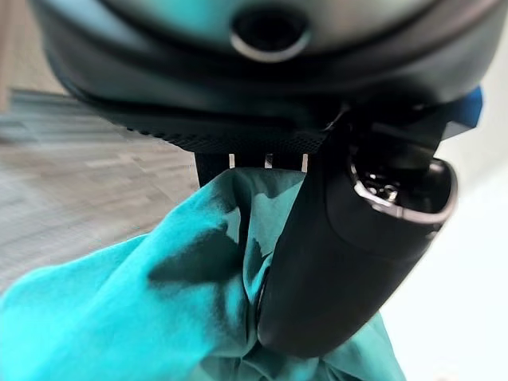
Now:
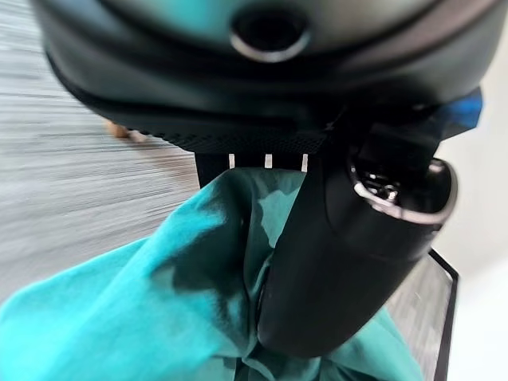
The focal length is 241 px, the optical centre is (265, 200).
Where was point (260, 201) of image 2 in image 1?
moved
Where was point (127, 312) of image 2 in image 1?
moved
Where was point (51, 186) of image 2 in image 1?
out of view
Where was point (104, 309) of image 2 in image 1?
moved
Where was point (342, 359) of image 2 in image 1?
moved
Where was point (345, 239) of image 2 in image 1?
on the gripper
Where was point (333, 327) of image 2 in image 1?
on the gripper
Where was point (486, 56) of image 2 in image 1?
on the gripper
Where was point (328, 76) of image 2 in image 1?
on the gripper
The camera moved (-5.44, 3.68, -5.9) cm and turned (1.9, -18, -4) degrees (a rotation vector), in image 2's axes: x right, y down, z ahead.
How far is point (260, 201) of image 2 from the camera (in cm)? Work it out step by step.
Match in image 1: it moved, so can't triangulate
Depth ~ 10.0 cm
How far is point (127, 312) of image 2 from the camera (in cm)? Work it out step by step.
Match in image 1: it moved, so can't triangulate
Depth ~ 9.1 cm
